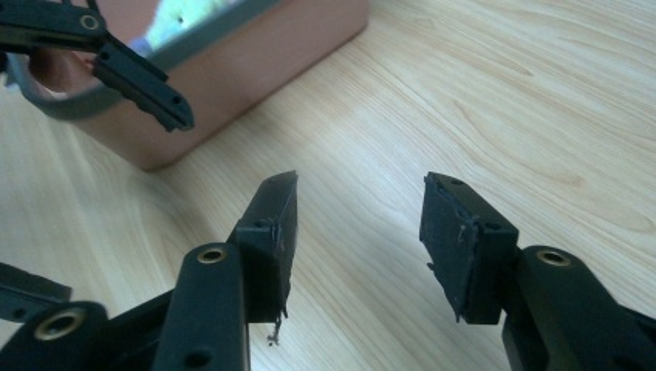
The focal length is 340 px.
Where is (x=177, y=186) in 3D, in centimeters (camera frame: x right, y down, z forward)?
(-11.5, 0.1, 25.7)

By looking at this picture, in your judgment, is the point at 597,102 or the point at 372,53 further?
the point at 372,53

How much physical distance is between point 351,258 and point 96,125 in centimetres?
18.0

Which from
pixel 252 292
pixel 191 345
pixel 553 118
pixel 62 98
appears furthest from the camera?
pixel 553 118

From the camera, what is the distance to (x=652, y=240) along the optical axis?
186mm

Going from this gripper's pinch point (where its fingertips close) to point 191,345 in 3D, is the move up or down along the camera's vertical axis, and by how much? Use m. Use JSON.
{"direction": "down", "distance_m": 0.017}

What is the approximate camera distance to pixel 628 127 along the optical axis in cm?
22.1

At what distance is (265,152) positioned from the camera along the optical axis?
0.259 metres

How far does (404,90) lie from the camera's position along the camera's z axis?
26.7 cm

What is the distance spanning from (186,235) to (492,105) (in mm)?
240

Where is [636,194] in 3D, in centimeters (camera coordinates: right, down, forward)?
(18.5, 0.5, 19.9)

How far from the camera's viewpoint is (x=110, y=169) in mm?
277

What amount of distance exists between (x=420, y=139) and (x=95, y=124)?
0.702 feet

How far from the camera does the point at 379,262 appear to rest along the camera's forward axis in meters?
0.205

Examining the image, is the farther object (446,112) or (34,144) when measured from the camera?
(34,144)

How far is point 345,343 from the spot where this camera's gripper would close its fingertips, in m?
0.110

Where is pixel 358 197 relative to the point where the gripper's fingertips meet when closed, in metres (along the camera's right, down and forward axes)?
(0.012, 0.002, 0.115)

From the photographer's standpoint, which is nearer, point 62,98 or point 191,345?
point 191,345

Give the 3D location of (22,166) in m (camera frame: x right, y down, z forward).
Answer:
(-0.271, -0.017, 0.296)

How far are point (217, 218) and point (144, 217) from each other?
5.9 centimetres

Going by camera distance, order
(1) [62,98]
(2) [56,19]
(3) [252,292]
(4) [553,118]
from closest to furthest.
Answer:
(3) [252,292] < (2) [56,19] < (1) [62,98] < (4) [553,118]

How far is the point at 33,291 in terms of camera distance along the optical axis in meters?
0.110

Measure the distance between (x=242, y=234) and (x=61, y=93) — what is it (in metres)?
0.198

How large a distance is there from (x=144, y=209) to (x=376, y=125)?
186 millimetres

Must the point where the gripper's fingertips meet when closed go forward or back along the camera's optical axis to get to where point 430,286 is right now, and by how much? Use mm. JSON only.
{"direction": "forward", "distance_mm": 81}

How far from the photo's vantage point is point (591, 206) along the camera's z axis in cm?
20.0

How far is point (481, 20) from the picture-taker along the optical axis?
291mm
